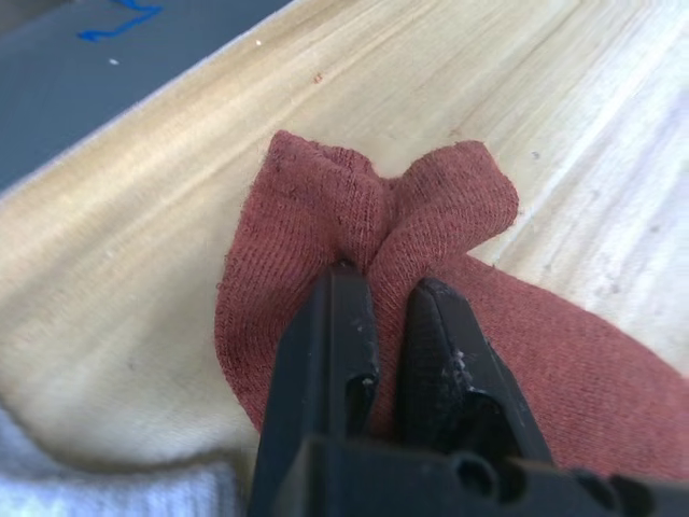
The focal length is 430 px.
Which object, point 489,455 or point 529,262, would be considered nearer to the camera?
point 489,455

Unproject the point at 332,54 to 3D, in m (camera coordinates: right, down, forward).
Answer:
(-0.005, -0.086, 0.179)

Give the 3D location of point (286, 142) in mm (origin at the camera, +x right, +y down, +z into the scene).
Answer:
(-15, -30, 111)

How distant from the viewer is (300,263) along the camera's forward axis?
9.4 cm

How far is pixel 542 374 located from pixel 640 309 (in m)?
0.082

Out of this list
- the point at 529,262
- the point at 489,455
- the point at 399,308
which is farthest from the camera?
the point at 529,262

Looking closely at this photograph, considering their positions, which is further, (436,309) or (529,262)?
(529,262)

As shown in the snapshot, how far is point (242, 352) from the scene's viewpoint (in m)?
0.095

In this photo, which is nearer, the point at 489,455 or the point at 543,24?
the point at 489,455

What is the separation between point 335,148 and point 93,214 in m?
0.088

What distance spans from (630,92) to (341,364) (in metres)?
0.208

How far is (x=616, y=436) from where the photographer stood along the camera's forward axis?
0.304 ft

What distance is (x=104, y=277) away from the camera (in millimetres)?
134

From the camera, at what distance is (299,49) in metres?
0.177

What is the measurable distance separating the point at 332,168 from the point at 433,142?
83 mm

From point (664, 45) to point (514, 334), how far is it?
19.6cm

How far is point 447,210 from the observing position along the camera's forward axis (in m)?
0.090

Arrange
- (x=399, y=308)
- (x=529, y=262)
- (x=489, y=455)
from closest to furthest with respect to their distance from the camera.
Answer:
(x=489, y=455), (x=399, y=308), (x=529, y=262)

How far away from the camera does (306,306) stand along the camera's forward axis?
0.077 m

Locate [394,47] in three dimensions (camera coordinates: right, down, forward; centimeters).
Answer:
(2.2, -9.2, 18.4)

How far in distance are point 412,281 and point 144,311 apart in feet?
0.288

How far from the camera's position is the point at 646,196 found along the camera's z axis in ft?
0.563

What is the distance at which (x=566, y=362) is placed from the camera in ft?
0.326
